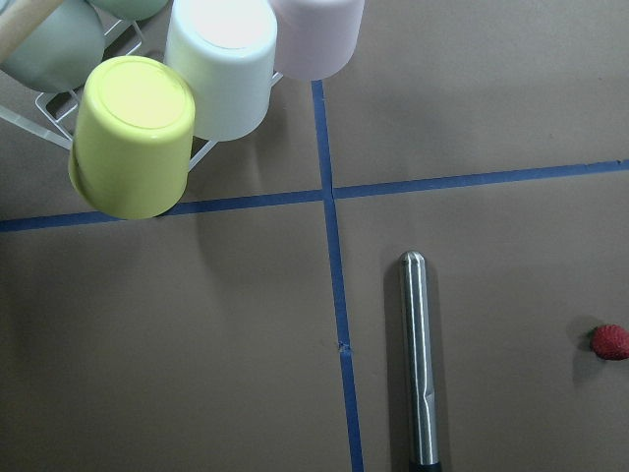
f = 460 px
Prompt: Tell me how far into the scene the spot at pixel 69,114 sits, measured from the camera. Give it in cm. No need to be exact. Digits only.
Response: 39

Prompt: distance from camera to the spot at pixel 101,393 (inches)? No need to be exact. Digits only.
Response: 15

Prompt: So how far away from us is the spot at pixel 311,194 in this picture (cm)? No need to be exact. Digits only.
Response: 40

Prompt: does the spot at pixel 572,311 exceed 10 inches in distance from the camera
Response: Yes

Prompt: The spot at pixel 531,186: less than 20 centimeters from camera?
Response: No

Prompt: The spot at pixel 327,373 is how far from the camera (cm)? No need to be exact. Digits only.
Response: 39

